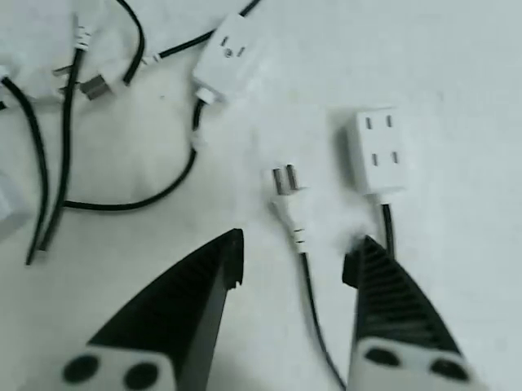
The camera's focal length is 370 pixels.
Q: What's the depth to the two-prong plug at [290, 199]? Tell me briefly.
A: 233 mm or so.
Q: The two-prong plug at [290, 199], length end to end? Tell me briefly.
A: Approximately 46 mm.
Q: How about the two-prong plug at [290, 199], does it exceed 50 mm across?
A: No
